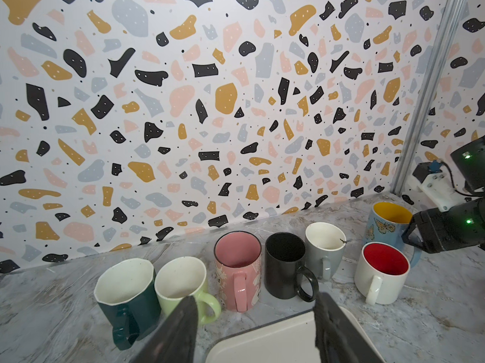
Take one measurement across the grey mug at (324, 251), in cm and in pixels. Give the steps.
Actual size ~ 7.2 cm
Edges: (306, 246), (342, 257)
Apparent size = sqrt((342 - 306)**2 + (257 - 246)**2) = 38 px
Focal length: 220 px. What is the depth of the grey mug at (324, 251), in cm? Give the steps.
Distance = focal length * actual size / apparent size = 220 * 7.2 / 38 = 41.7 cm
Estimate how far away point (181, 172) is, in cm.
55.6
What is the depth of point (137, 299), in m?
0.33
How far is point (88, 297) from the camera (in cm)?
44.8
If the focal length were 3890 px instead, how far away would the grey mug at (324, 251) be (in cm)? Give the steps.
Distance = focal length * actual size / apparent size = 3890 * 7.2 / 38 = 737.1 cm
